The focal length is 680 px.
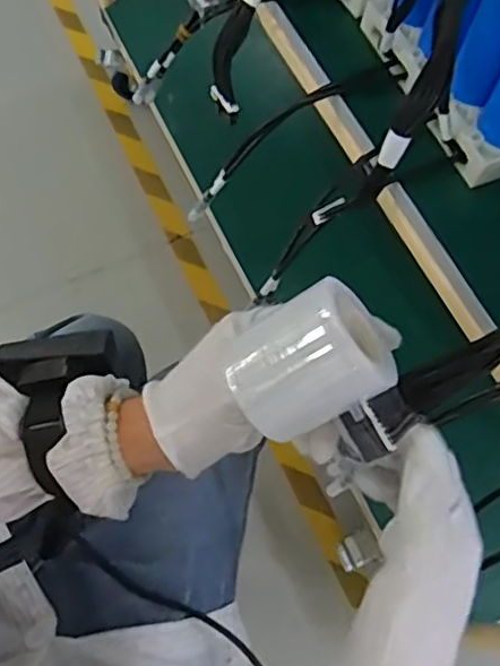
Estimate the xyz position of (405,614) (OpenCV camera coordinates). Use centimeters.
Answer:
(6.3, 11.5, 29.5)

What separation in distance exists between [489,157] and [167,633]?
41.1 cm

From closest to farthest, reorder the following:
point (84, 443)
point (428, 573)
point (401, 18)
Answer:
point (428, 573)
point (84, 443)
point (401, 18)

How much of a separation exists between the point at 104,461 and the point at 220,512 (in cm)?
24.1

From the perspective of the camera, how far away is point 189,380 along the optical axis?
0.354m

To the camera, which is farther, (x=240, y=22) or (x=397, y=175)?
(x=397, y=175)

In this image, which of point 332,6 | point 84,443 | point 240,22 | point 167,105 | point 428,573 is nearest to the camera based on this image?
point 428,573

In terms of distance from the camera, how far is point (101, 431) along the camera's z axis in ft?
1.195

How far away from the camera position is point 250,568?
3.415 ft

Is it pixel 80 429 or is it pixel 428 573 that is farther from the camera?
pixel 80 429

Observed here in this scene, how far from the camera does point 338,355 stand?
314 millimetres

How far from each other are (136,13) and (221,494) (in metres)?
0.999

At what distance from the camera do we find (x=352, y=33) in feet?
1.859

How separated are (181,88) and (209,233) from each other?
26.9cm

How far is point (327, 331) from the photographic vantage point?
313 mm

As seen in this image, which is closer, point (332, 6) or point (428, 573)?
point (428, 573)

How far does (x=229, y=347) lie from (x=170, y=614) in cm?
26.8

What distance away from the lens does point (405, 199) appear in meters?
0.515

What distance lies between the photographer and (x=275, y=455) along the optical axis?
107.8 cm

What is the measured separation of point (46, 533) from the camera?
0.557m

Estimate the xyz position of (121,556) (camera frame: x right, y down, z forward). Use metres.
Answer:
(-0.101, 0.171, 0.533)

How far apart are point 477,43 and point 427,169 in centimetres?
9.1

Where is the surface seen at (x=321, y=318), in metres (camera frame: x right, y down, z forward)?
(0.032, -0.008, 0.313)
